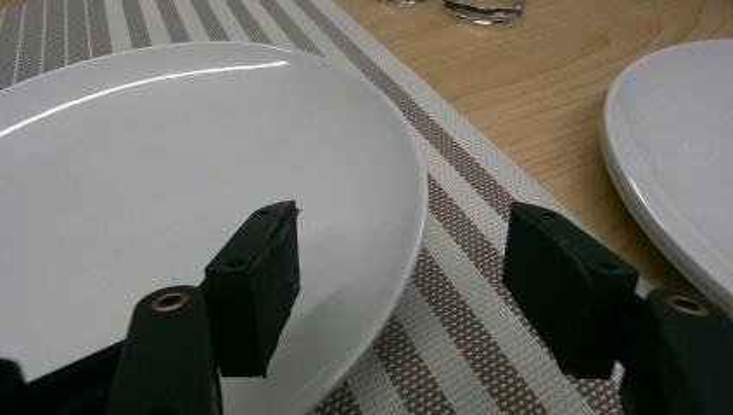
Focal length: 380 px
In this photo, of the white plate at x=175, y=156 and the striped placemat at x=467, y=251, the one closer to the camera is the striped placemat.
Of the spot at pixel x=616, y=215 and the spot at pixel x=241, y=83, the camera is farther from the spot at pixel x=241, y=83.
The distance between the lens and the spot at pixel x=640, y=210 is 12.1 cm.
The camera sees the spot at pixel x=213, y=227 at a depth of 13.7 cm.
